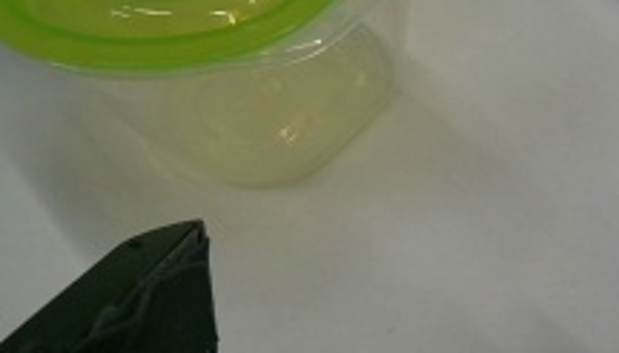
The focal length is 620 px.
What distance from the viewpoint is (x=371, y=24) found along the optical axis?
0.671 feet

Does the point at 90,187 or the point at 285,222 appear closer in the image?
the point at 285,222

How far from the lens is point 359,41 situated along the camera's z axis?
0.662ft

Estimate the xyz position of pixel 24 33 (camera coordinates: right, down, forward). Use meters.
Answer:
(-0.054, -0.027, 0.132)

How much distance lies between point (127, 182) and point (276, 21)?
0.09 metres

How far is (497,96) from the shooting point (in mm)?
175

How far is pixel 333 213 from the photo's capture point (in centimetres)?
16.6

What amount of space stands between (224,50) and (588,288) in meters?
0.10

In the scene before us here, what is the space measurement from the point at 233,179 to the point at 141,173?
0.03 meters

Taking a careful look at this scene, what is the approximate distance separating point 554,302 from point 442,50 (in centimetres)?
8.9

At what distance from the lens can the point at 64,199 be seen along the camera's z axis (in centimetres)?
19.3

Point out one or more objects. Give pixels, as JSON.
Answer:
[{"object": "container", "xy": [204, 1]}]

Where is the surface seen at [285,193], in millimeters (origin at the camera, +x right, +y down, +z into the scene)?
(-6, 5, 174)

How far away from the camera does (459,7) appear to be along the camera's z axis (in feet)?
0.65

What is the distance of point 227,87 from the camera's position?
20.4 cm

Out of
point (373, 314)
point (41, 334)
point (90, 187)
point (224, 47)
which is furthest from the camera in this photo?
point (90, 187)

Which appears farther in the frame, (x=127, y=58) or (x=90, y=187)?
(x=90, y=187)

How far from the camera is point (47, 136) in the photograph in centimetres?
20.9
